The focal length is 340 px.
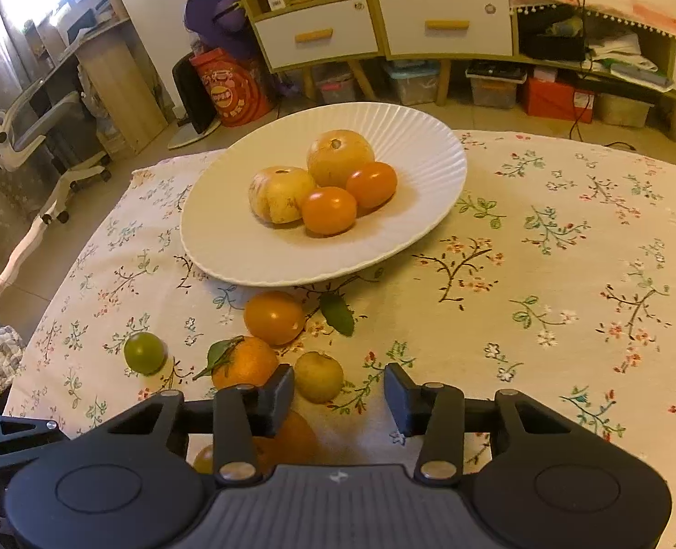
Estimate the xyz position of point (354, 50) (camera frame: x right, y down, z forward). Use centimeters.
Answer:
(5.0, -67.0, 85.8)

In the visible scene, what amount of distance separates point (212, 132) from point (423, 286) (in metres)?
1.358

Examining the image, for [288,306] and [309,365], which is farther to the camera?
[288,306]

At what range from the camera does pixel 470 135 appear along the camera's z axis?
0.927ft

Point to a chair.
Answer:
(34,133)

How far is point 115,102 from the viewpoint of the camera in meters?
1.247

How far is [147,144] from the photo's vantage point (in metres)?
1.490

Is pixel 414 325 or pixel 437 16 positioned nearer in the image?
pixel 414 325

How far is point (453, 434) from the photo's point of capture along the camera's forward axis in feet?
0.225

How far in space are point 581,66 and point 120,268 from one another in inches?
43.79

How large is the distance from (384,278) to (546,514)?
0.171 meters

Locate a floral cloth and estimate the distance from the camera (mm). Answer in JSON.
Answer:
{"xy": [569, 257], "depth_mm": 179}

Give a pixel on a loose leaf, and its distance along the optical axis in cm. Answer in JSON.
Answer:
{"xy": [338, 312], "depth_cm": 20.0}

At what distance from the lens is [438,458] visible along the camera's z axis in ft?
0.187

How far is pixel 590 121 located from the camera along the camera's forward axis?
757mm

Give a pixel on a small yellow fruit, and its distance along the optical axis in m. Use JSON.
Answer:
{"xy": [319, 376], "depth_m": 0.160}

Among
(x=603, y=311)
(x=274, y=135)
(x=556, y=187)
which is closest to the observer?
(x=603, y=311)

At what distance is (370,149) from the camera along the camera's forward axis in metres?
0.239

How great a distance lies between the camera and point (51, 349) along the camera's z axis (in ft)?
0.810

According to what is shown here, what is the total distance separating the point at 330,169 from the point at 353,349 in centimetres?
12.6

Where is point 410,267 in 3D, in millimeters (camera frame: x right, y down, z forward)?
(43, -4, 202)
